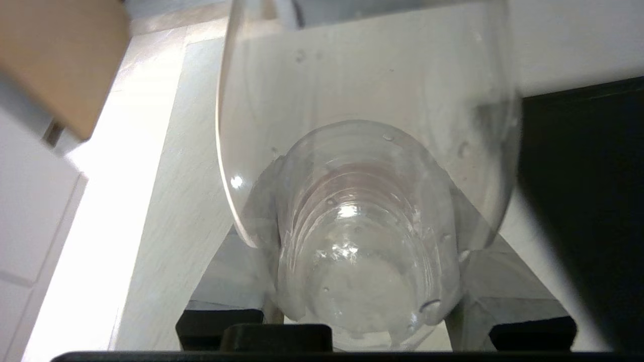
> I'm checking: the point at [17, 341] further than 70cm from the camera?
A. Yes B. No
A
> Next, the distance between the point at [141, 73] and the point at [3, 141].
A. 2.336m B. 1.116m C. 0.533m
B
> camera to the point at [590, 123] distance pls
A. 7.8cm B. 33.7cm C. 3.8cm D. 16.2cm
B
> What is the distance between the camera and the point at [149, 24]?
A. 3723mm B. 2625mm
B
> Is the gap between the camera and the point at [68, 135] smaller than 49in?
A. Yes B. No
B
